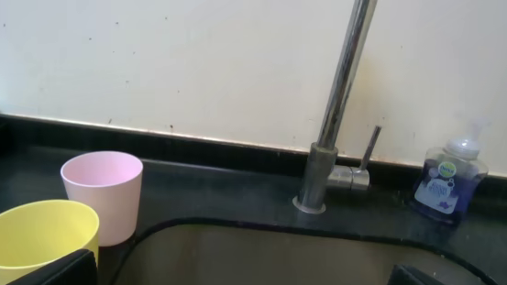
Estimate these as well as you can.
To be level with the tap, the gripper must still advance 11.3 inches.
Centering the tool tip on the tap calls for a sideways translation of 4.3 inches to the right.
